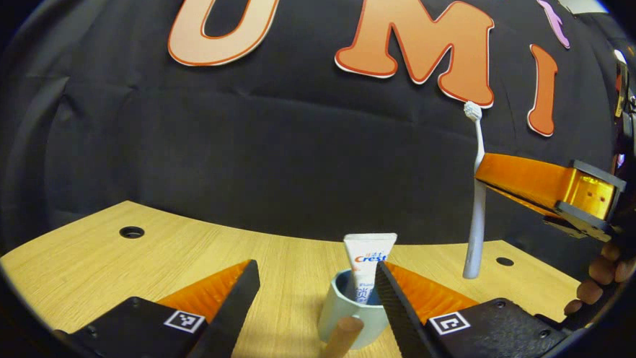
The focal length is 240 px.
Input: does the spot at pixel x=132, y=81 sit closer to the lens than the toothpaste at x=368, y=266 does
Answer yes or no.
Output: No
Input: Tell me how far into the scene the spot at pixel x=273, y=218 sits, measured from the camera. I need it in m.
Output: 0.509 m
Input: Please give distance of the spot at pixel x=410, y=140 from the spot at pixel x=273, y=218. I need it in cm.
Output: 35.3 cm
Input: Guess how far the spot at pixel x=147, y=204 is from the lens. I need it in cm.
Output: 52.6 cm
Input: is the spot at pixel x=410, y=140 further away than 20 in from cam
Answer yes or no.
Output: No
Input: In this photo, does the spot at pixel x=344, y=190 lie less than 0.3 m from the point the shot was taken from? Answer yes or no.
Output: No
